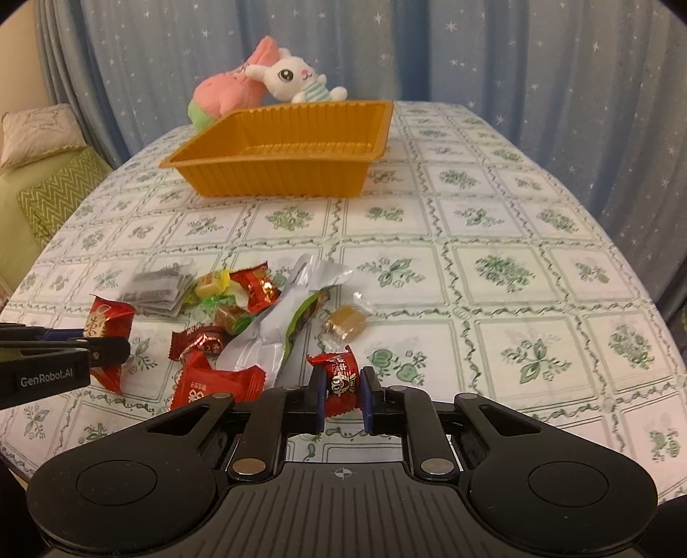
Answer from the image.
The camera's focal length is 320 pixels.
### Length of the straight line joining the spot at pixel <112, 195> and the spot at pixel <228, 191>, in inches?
Approximately 11.1 in

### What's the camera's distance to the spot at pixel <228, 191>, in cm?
Approximately 36.2 cm

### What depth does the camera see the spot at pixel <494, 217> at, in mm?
Approximately 305 mm

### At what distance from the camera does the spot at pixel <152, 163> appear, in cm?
Approximately 51.6 cm

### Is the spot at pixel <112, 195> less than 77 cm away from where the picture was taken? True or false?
True

